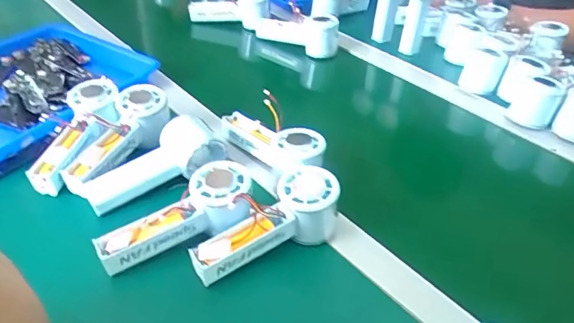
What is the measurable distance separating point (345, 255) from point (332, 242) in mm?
19

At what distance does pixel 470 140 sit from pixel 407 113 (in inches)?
5.09

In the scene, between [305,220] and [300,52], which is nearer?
[305,220]

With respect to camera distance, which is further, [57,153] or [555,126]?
[555,126]

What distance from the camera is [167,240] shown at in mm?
430

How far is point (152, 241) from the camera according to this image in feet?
1.391

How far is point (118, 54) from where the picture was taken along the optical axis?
28.69 inches

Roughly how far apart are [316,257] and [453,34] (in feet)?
1.849

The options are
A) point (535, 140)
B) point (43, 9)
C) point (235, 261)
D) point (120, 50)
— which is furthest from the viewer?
point (43, 9)

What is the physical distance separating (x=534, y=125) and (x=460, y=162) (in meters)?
0.185

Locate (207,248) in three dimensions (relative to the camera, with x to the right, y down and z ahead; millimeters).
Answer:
(-70, 77, 411)

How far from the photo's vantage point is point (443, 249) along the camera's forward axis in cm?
105.1

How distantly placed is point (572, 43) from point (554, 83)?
0.489m

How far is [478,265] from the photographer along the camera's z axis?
3.335 ft

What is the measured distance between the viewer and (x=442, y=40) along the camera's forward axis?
87.3 centimetres

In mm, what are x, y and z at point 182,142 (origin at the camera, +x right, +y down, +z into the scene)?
(-116, -21, 519)

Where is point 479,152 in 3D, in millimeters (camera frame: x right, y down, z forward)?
(306, -14, 739)

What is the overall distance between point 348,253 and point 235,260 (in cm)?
11.5

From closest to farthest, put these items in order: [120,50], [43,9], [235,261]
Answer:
1. [235,261]
2. [120,50]
3. [43,9]

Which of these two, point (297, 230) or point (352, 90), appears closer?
point (297, 230)

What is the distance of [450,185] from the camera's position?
91.6 cm

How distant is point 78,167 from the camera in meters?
0.491

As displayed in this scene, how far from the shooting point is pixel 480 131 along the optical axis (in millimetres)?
698
